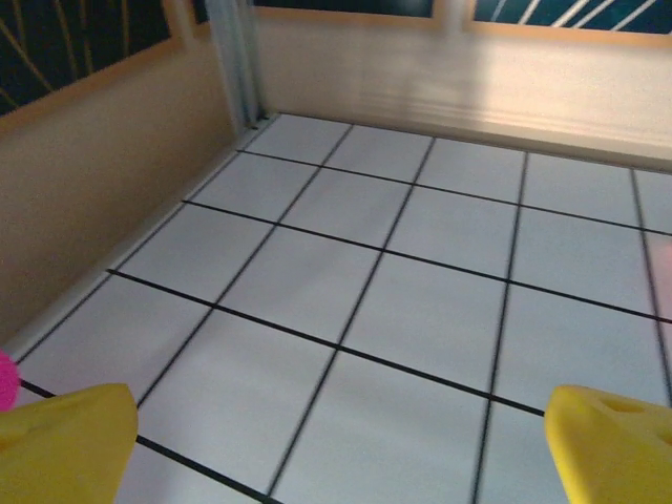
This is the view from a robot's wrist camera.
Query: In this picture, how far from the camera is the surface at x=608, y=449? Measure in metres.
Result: 0.074 m
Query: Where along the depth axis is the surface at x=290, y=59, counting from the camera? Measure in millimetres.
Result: 519 mm
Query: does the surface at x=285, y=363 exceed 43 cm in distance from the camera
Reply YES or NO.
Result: NO
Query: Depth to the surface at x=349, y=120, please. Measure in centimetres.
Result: 53.7 cm
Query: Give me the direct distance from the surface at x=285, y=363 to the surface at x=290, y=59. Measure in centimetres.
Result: 40.2 cm
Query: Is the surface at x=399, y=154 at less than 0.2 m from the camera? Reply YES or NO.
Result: NO
